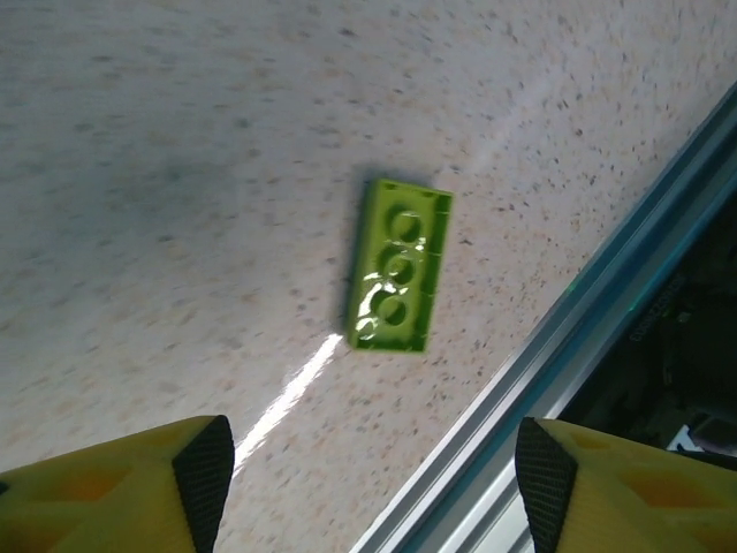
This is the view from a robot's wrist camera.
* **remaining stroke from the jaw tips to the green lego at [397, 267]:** 8.7 cm.
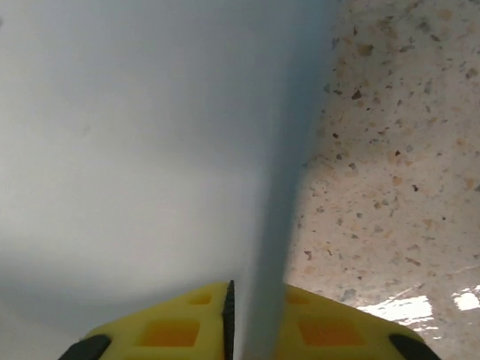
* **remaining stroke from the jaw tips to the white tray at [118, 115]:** 6.1 cm.
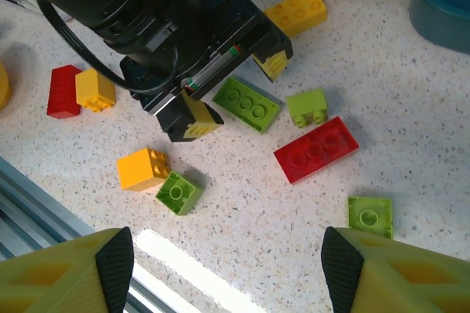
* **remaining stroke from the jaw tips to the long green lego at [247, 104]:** 21.4 cm.
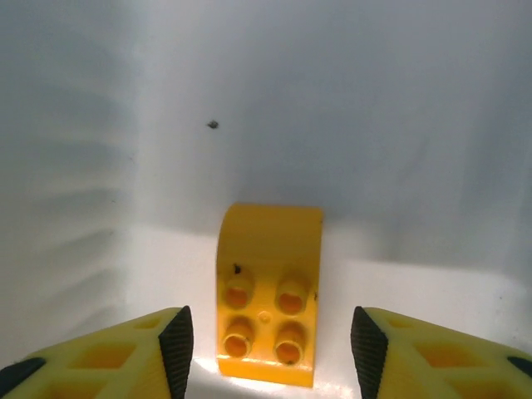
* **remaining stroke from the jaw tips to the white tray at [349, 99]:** 3.9 cm.
